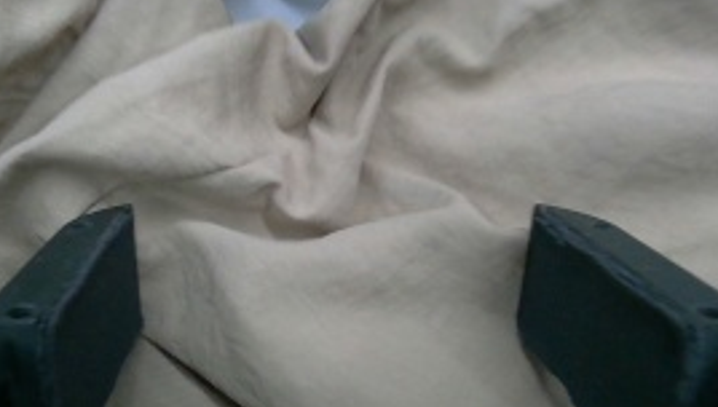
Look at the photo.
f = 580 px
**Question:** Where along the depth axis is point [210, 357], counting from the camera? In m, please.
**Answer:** around 0.083 m

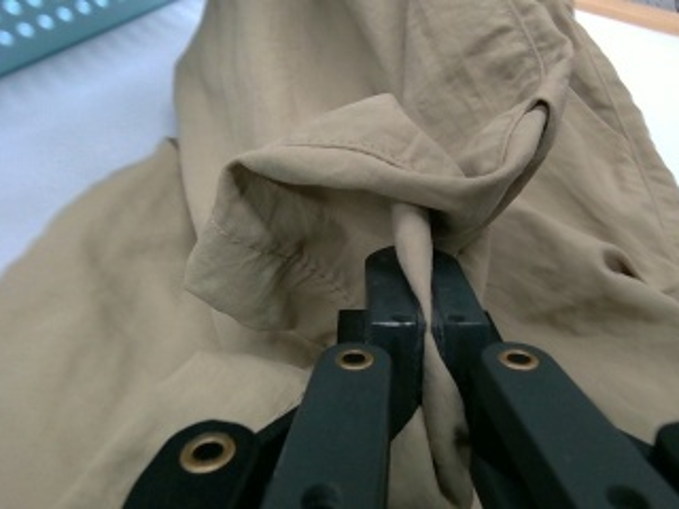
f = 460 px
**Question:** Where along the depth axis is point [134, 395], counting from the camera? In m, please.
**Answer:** around 0.181 m

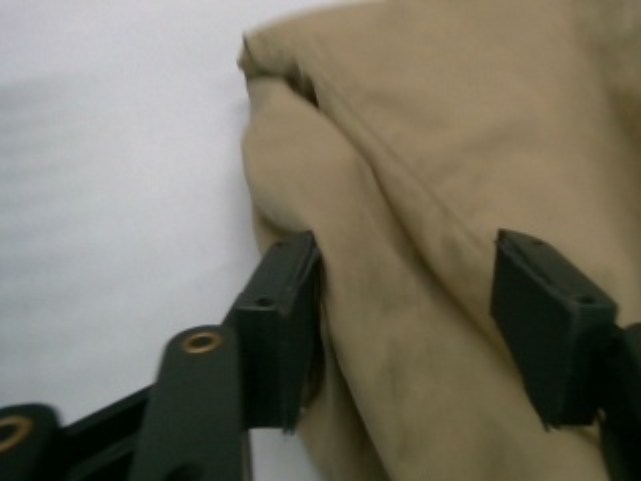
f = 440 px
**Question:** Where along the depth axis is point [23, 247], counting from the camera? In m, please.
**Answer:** around 0.159 m

